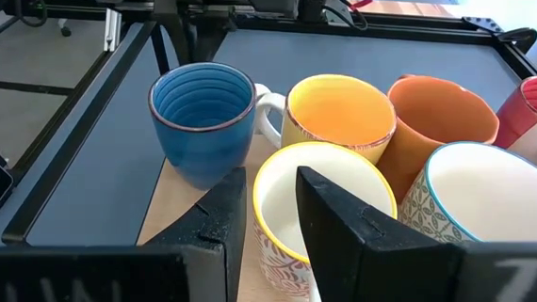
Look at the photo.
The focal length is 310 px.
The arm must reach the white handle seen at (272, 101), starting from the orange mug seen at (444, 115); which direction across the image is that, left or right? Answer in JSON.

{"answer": "left"}

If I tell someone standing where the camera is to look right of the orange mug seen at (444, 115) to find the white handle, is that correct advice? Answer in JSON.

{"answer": "no"}

